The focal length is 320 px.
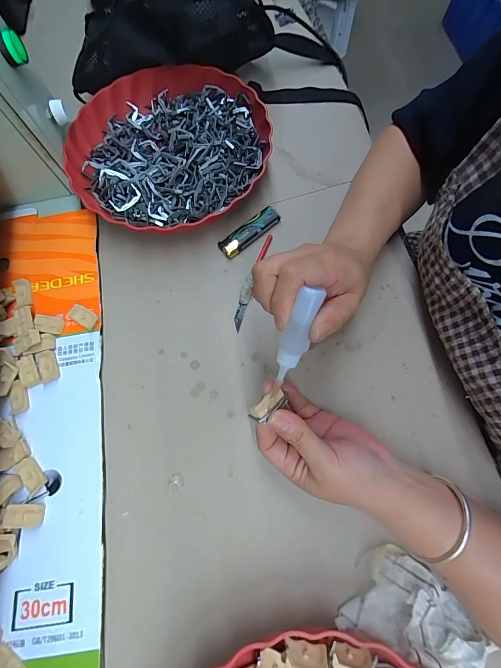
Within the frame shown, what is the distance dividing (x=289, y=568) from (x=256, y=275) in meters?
0.26

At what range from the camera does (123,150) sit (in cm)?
39.7

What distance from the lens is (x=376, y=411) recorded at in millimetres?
326

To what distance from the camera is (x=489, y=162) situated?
9.13 inches

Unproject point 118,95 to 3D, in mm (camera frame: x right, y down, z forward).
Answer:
(-171, -309, 391)

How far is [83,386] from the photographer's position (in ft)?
1.07

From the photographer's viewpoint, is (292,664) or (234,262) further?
(234,262)

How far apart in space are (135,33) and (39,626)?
0.59 m

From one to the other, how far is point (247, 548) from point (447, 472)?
19.5cm

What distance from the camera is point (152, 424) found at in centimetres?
33.0

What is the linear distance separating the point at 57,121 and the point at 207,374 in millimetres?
330

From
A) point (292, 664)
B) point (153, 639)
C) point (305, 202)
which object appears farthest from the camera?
point (305, 202)

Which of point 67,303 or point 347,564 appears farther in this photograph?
point 67,303

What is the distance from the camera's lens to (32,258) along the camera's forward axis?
1.187 ft

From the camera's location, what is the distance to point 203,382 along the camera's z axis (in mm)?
339

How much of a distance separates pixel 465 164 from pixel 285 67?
1.095 ft

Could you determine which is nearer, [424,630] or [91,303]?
[424,630]

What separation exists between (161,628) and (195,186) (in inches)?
16.96

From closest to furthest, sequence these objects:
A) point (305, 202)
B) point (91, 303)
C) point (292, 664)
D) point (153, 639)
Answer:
point (292, 664) → point (153, 639) → point (91, 303) → point (305, 202)

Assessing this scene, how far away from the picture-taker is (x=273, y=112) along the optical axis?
429 millimetres

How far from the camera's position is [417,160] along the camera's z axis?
12.10 inches

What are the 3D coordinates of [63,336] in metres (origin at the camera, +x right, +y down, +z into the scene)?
(-0.200, 0.001, 0.340)

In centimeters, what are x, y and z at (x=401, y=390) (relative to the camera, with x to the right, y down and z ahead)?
(14.9, 5.3, 32.8)
